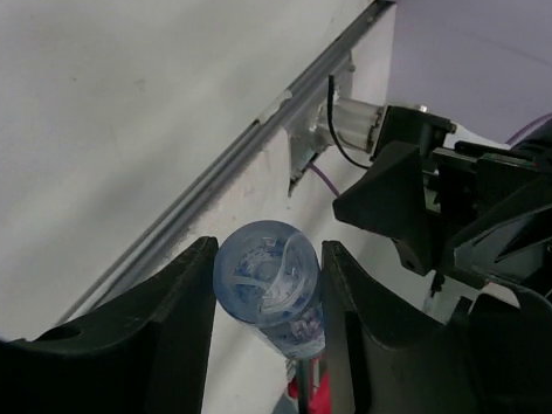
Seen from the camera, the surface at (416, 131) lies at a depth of 0.33 m.
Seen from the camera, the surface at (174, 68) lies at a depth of 0.34 m.
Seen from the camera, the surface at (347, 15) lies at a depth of 0.61 m.
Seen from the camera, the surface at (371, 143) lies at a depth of 0.57 m.
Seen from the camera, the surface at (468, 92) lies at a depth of 0.80 m.
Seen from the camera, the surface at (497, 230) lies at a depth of 0.21 m.
